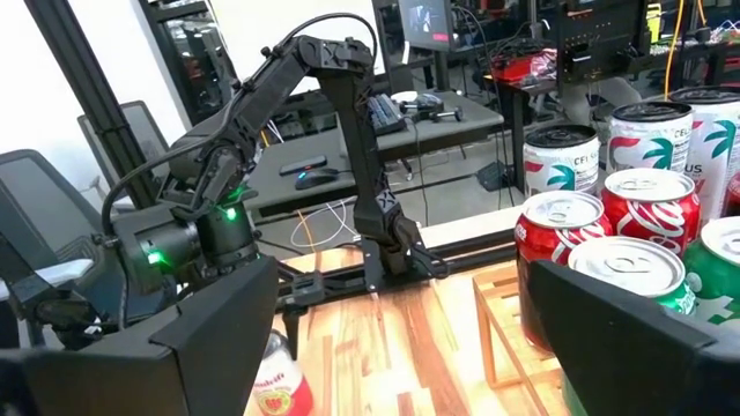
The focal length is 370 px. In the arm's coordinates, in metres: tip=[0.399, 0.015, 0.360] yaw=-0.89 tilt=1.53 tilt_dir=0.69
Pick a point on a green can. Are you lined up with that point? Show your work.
Green can: pixel (712, 252)
Going straight down, the gripper lands: below the image
Offset right in the image: about 0.160 m
Offset up in the image: about 0.084 m
Image right, in the arm's axes = (cos(yaw), sin(yaw)) = (cos(-0.89), sin(-0.89)) = (0.629, -0.777)
Image up, in the arm's axes = (-sin(yaw), cos(yaw)) = (0.777, 0.629)
Move = offset right * image right + offset up * image up = 0.160 * (0.629, -0.777) + 0.084 * (0.777, 0.629) = (0.166, -0.071) m
Goal = tip + move = (0.399, 0.015) + (0.166, -0.071) = (0.565, -0.056) m
Length of the move = sqrt(0.166^2 + (-0.071)^2) = 0.181 m
Lined up (within 0.02 m)? 0.181 >= 0.02, so no
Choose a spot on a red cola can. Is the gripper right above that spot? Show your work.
Red cola can: pixel (563, 220)
Going straight down, the gripper lands: below the image
Offset right in the image: about 0.105 m
Offset up in the image: about 0.142 m
Image right, in the arm's axes = (cos(yaw), sin(yaw)) = (cos(-0.89), sin(-0.89)) = (0.629, -0.777)
Image up, in the arm's axes = (-sin(yaw), cos(yaw)) = (0.777, 0.629)
Move = offset right * image right + offset up * image up = 0.105 * (0.629, -0.777) + 0.142 * (0.777, 0.629) = (0.176, 0.008) m
Goal = tip + move = (0.399, 0.015) + (0.176, 0.008) = (0.575, 0.023) m
Length of the move = sqrt(0.176^2 + 0.008^2) = 0.176 m
Lined up (within 0.02 m)? 0.176 >= 0.02, so no
